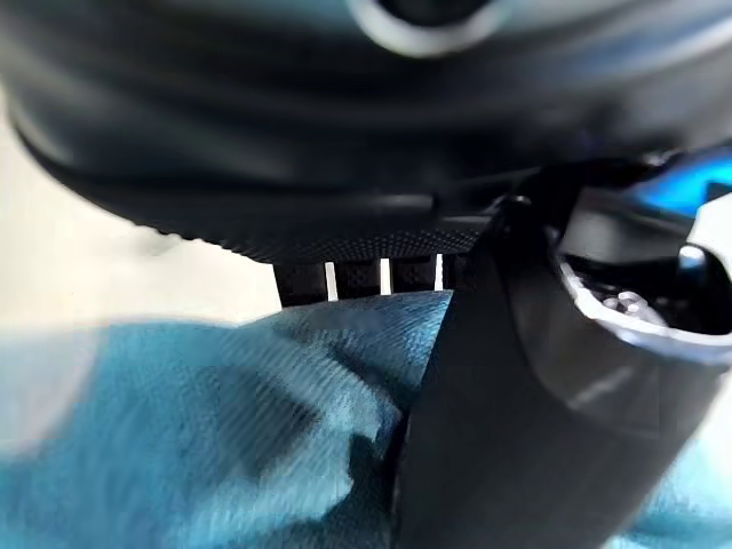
- How far off is the surface at (446, 353) from the surface at (231, 215) (meters)? Just the number.
= 0.052
- The surface at (589, 84) closer than 0.03 m to the lens?
= No
- Report the point-to-point distance between the surface at (589, 84) and the surface at (381, 142). (in meters) Just the number.
= 0.029
- Estimate the camera's range to the surface at (486, 416). (in meters) Just the number.
= 0.064
